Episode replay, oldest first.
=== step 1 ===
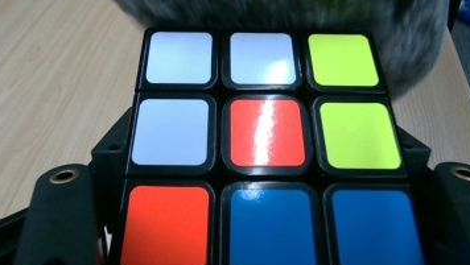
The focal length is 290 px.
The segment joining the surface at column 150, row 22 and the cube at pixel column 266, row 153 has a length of 2.1 inches.
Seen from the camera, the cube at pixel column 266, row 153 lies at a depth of 2.8 inches.
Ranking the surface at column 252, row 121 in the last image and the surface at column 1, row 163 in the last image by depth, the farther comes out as the surface at column 1, row 163 in the last image.
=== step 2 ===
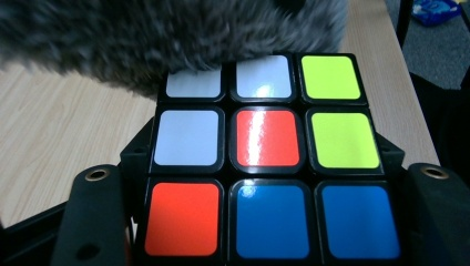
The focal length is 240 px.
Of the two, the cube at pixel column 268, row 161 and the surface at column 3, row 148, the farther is the surface at column 3, row 148.
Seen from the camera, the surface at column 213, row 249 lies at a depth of 2.4 inches.
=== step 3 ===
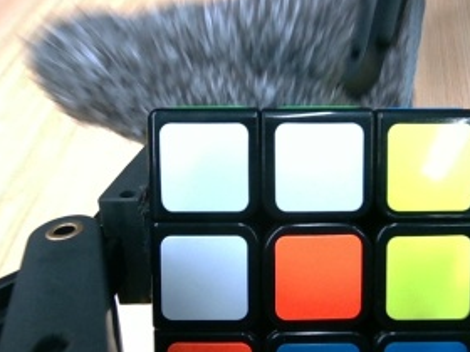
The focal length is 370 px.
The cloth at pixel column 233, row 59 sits 4.4 inches from the camera.
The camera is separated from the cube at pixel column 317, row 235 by 2.7 inches.
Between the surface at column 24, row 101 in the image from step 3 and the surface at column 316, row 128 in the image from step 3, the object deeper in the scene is the surface at column 24, row 101 in the image from step 3.
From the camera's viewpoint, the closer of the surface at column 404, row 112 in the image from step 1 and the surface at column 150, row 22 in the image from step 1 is the surface at column 150, row 22 in the image from step 1.
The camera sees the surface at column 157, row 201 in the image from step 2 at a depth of 2.6 inches.
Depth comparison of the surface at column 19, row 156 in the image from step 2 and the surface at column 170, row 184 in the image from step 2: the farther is the surface at column 19, row 156 in the image from step 2.
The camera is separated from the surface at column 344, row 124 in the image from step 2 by 2.9 inches.
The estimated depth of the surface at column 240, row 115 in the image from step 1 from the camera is 2.9 inches.
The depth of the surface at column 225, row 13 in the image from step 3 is 4.3 inches.
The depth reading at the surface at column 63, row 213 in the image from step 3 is 10.0 inches.
